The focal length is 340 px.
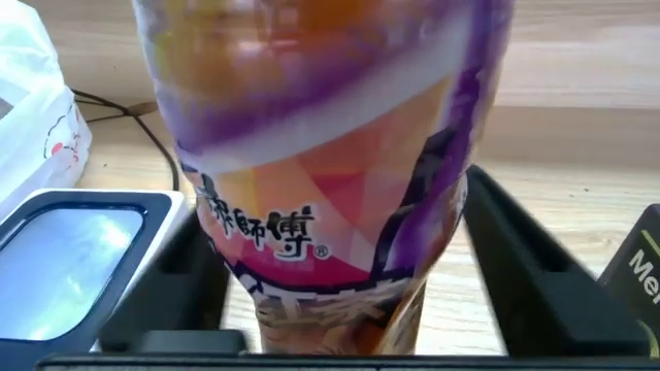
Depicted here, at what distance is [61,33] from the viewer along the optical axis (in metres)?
0.46

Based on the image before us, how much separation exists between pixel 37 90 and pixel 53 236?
5.34 inches

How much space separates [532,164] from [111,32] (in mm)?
523

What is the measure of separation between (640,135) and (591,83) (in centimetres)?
7.6

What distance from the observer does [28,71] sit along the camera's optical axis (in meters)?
0.26

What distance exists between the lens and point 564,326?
64 mm

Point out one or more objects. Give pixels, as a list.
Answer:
- bottle [330, 155]

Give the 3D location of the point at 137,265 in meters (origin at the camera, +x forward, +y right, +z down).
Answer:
(0.152, -0.086, 0.037)

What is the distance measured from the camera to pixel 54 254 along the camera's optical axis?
6.38 inches

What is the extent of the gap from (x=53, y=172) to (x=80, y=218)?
13.4 cm

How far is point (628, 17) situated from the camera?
0.33 metres

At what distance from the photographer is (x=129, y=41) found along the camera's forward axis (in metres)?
0.45

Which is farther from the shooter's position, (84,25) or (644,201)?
(84,25)

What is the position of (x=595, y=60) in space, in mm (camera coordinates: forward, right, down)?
(358, 285, -131)

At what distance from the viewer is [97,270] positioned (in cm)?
15.3

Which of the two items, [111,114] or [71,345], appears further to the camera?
[111,114]

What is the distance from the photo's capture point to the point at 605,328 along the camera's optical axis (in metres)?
0.06

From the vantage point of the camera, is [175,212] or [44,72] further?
[44,72]
